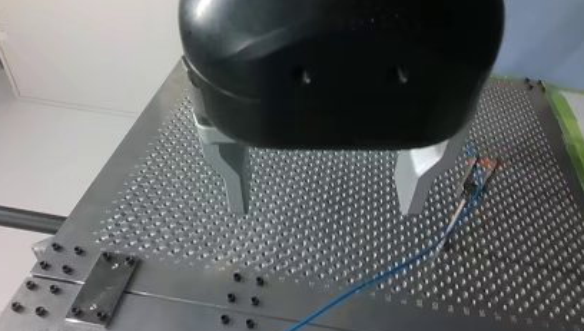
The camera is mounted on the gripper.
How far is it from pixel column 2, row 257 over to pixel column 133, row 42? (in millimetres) They're about 869 millimetres apart.
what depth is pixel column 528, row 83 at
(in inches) The camera is 40 inches from pixel column 528, row 83.
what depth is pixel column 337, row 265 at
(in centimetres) It's about 59 centimetres away.
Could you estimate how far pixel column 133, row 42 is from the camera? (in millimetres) Roughly 1664 millimetres.
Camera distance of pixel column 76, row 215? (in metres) Depth: 0.62 metres.
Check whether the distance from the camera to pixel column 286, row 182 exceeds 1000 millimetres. nope
